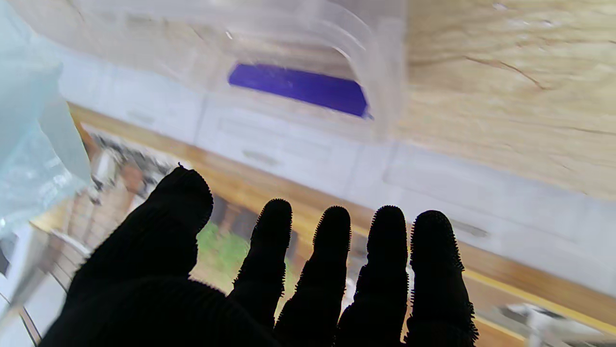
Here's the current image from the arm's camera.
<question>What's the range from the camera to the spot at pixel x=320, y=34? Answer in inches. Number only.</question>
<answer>9</answer>
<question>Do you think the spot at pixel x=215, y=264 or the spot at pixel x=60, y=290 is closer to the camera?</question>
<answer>spot at pixel x=215, y=264</answer>
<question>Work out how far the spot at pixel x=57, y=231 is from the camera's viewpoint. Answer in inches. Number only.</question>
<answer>26</answer>
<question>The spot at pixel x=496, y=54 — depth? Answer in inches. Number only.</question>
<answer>6</answer>
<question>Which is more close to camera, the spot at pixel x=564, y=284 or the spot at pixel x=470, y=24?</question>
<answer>spot at pixel x=470, y=24</answer>
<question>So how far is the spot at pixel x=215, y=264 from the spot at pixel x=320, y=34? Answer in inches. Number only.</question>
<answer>16</answer>
